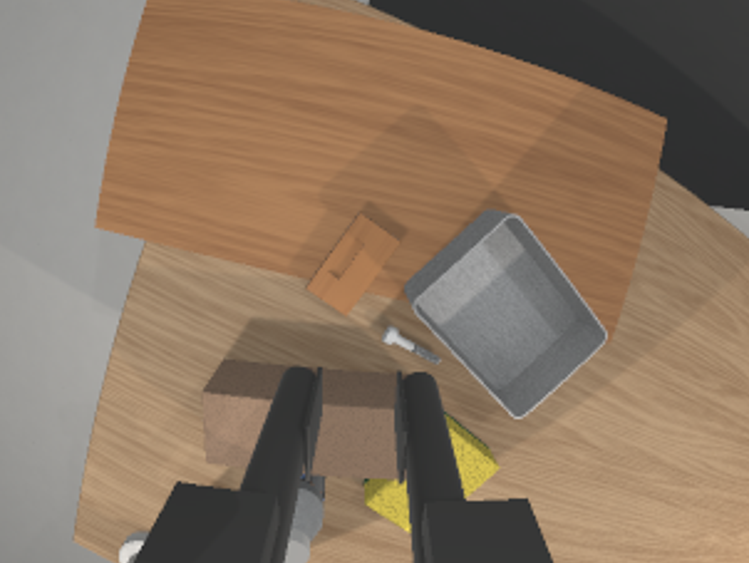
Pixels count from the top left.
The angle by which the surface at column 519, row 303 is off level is 0 degrees.
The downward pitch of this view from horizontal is 77 degrees.
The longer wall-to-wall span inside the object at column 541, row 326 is 137 millimeters.
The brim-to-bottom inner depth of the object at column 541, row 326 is 57 millimeters.
